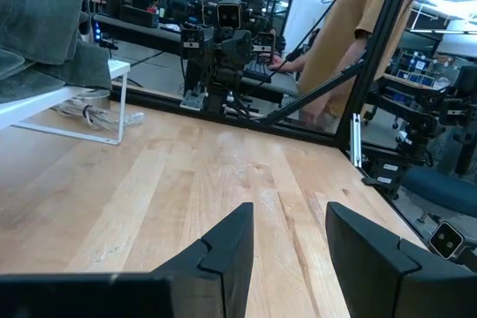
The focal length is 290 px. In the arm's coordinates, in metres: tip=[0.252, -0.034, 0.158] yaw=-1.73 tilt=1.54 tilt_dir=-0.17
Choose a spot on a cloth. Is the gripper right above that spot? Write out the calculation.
Cloth: pixel (34, 57)
Spot straight below the gripper: below the picture
Offset right in the picture ≈ -0.202 m
Offset up in the picture ≈ 0.150 m
Picture right, in the arm's axes = (cos(yaw), sin(yaw)) = (cos(-1.73), sin(-1.73)) = (-0.159, -0.987)
Picture up, in the arm's axes = (-sin(yaw), cos(yaw)) = (0.987, -0.159)
Move = offset right × picture right + offset up × picture up = -0.202 × (-0.159, -0.987) + 0.150 × (0.987, -0.159) = (0.180, 0.176) m
New position = tip + move = (0.252, -0.034) + (0.180, 0.176) = (0.432, 0.142) m
Length of the move = √(0.180² + 0.176²) = 0.252 m
Lined up (within 0.02 m)? 0.252 ≥ 0.02, so no
